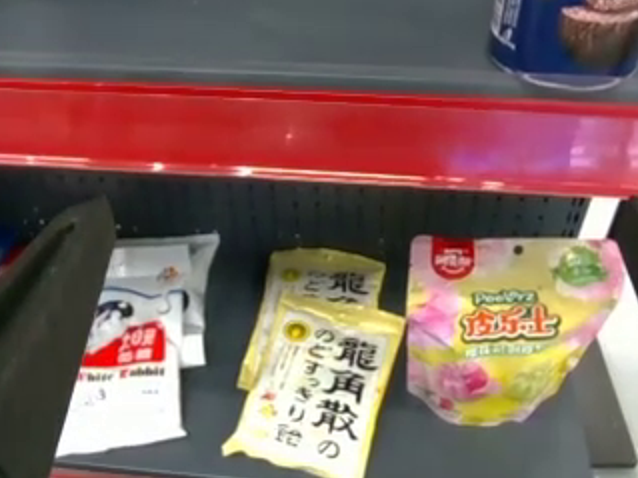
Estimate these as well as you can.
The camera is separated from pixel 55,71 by 300 mm.
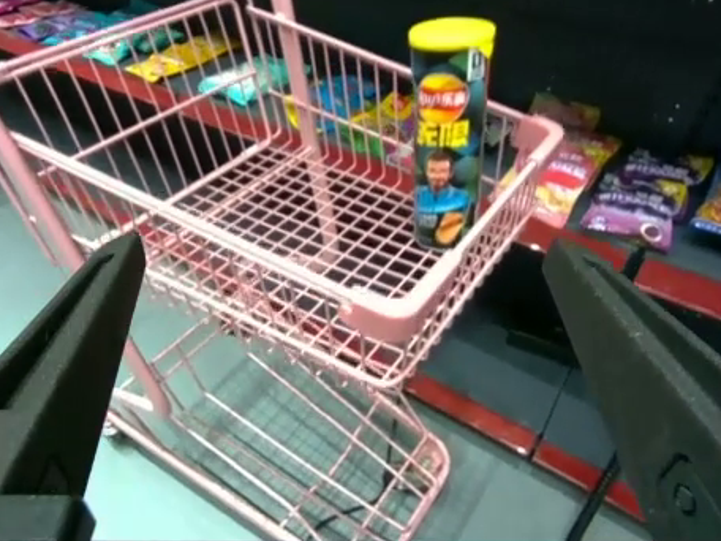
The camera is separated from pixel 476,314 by 1140 mm.
